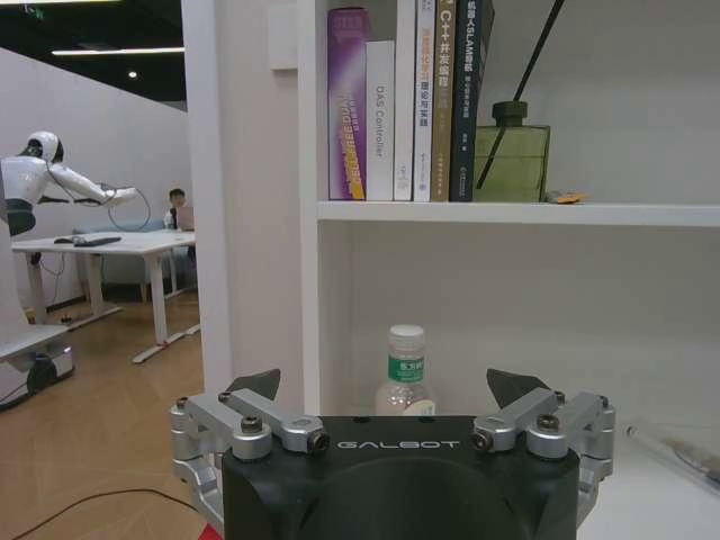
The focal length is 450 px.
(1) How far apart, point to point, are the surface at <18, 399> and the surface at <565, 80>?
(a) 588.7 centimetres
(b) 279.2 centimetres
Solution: (b)
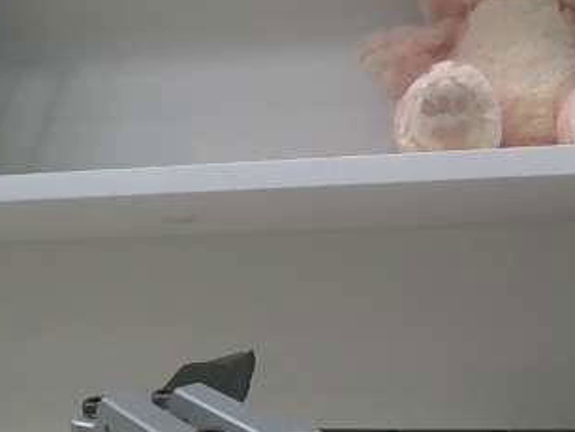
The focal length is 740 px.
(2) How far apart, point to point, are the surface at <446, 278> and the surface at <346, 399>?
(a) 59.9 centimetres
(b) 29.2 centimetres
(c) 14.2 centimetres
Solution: (c)
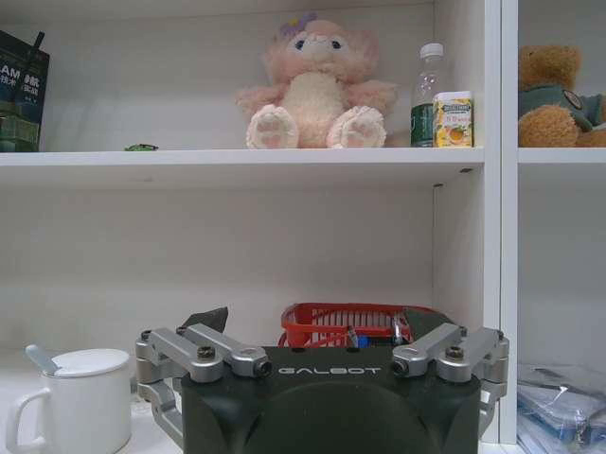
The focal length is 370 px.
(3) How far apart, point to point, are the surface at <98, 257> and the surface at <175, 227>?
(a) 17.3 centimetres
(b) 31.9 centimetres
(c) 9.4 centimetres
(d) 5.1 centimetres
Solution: (a)
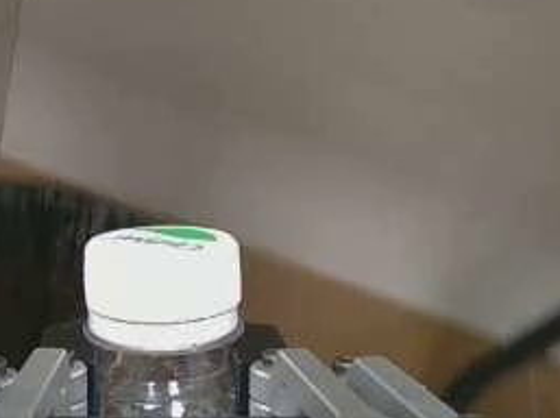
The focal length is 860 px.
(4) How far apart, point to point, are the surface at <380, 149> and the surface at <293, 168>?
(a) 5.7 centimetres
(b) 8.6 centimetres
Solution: (b)
